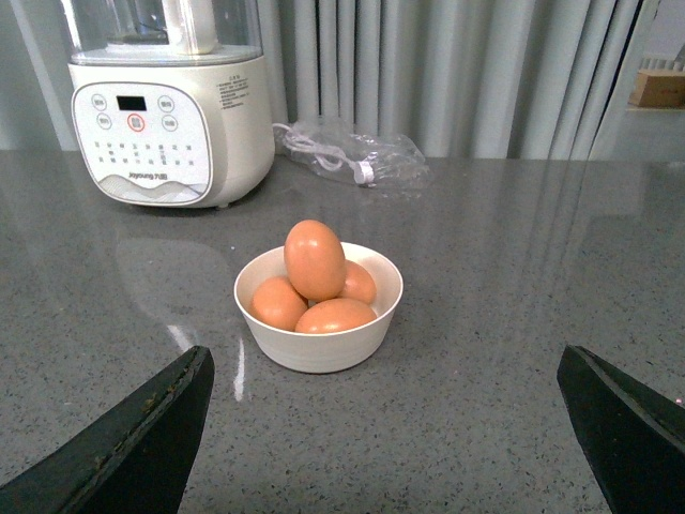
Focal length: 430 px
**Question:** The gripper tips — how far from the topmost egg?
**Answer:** 193 mm.

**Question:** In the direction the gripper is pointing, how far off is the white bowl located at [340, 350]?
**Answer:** About 132 mm, forward only.

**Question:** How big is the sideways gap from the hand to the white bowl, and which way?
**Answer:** It comes to 10 mm to the left.

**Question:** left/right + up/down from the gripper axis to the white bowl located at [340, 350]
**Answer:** The gripper should go 10 mm to the left and 115 mm down.

